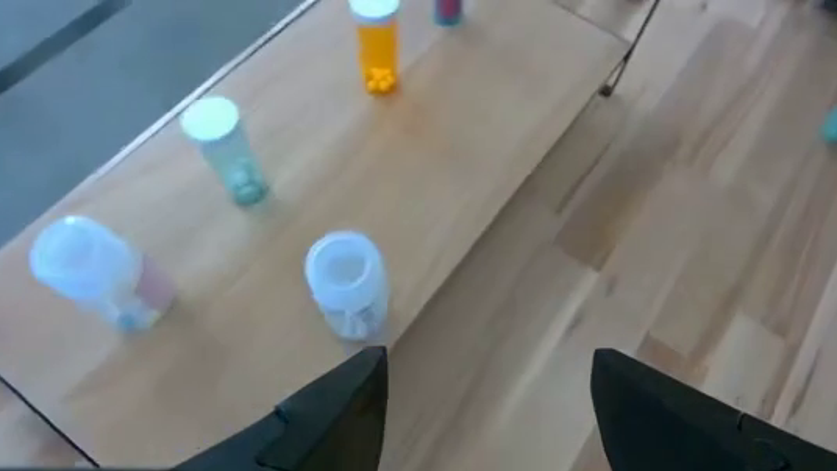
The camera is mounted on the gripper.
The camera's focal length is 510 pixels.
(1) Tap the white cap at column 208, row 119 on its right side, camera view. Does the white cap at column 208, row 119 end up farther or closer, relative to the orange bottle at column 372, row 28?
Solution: farther
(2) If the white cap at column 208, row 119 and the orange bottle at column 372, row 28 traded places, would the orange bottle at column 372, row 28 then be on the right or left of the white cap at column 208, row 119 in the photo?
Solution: left
